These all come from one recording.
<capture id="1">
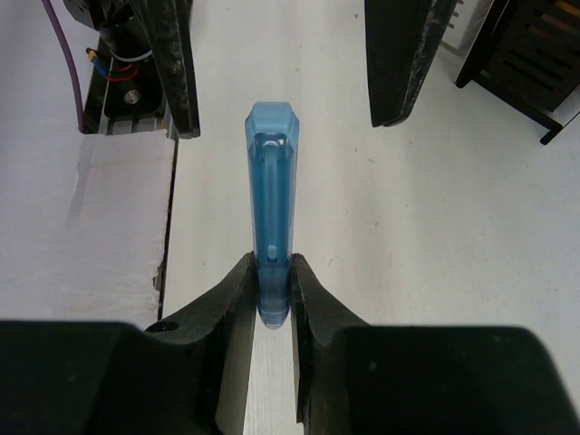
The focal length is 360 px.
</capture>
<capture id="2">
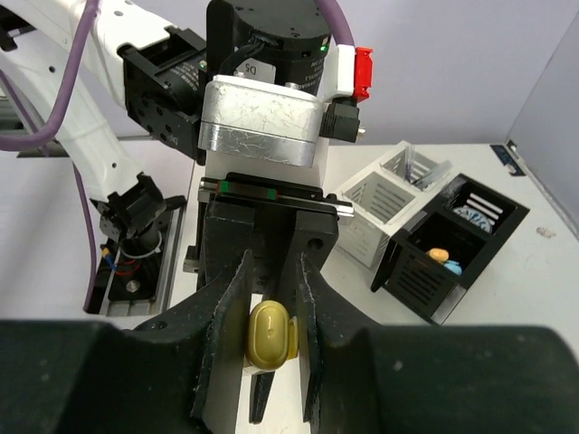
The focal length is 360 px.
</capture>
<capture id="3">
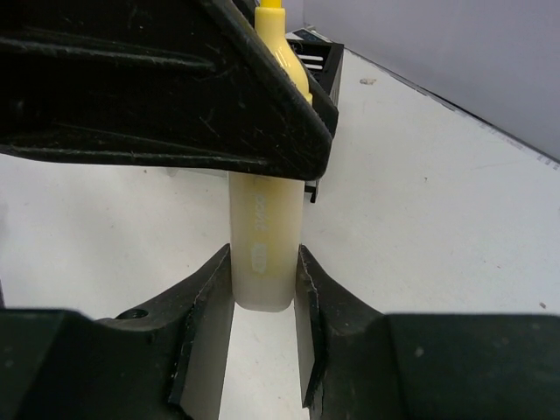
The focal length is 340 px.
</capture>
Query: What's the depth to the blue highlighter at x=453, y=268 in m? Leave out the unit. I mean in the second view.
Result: 0.423
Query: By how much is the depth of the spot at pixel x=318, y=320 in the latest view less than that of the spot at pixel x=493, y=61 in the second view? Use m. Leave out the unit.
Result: 0.640
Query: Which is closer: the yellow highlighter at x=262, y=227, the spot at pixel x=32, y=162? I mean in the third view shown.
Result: yellow highlighter at x=262, y=227
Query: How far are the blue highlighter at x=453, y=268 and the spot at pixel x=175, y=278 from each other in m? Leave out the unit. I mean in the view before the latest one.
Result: 0.397
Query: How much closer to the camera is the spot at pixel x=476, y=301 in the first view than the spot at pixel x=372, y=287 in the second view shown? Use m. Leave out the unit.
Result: 0.239
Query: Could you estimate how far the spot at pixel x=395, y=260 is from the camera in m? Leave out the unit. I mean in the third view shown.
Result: 0.405
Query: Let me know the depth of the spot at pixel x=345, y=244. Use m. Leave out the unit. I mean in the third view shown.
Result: 0.420
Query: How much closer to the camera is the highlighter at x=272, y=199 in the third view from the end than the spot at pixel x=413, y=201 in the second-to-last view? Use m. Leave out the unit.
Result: 0.395
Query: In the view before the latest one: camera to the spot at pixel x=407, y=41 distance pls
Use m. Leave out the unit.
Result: 0.674
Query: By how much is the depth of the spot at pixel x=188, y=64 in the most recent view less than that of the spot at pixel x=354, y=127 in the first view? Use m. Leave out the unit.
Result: 0.296
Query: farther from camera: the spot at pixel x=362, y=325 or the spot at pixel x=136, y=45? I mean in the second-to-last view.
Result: spot at pixel x=136, y=45
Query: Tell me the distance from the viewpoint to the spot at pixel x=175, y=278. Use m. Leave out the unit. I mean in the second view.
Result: 0.549
